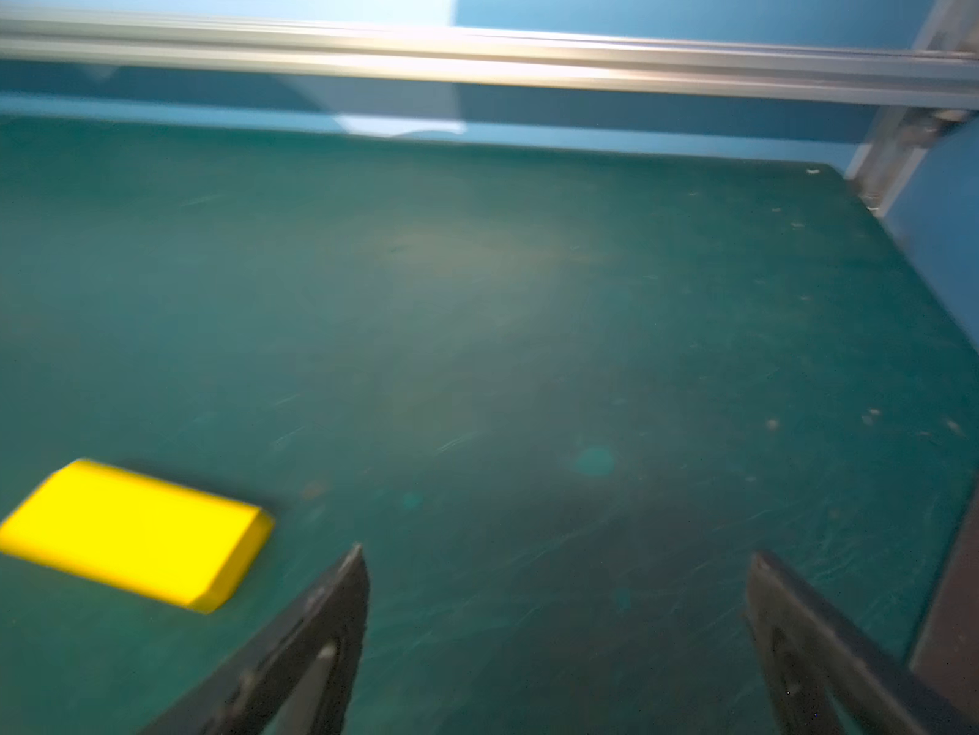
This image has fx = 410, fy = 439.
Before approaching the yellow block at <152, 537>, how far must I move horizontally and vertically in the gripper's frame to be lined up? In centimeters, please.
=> You'd move 16.1 cm left and 4.8 cm down.
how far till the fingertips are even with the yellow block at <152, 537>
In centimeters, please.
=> Roughly 5.4 cm.
